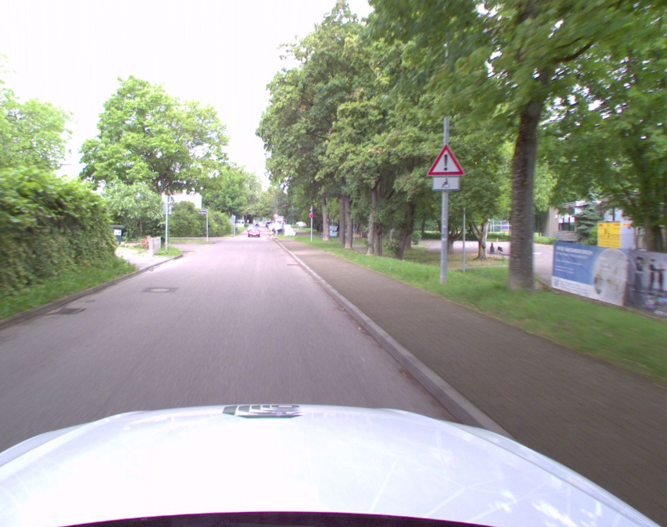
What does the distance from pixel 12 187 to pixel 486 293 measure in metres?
9.16

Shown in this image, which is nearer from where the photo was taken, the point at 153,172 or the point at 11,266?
the point at 11,266

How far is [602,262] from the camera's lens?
56.6 feet

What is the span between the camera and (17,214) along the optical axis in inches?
297

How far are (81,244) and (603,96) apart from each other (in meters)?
16.6

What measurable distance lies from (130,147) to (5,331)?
114 feet

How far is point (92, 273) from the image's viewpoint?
35.7 feet

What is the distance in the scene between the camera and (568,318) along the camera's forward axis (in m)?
7.18

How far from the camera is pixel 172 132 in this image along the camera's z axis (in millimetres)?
34955

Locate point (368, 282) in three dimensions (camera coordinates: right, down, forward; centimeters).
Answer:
(74, 44, 1194)

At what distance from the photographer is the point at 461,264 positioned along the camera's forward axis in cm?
3012

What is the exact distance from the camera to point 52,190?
941 cm

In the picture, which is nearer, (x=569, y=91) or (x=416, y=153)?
(x=569, y=91)

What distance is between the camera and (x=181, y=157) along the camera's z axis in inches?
1460

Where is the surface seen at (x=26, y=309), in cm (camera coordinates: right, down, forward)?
(-529, 79, 736)

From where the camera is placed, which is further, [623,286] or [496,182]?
[496,182]

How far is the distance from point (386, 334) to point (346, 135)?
1465 centimetres

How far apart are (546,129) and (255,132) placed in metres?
15.1

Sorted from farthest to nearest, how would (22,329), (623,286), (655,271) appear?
(623,286) → (655,271) → (22,329)

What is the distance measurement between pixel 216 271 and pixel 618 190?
45.1 feet

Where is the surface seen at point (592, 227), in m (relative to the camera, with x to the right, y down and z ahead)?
(20.31, -3.12, 42.10)

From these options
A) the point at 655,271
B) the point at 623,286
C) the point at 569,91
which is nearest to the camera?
the point at 569,91

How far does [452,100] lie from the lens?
7487mm
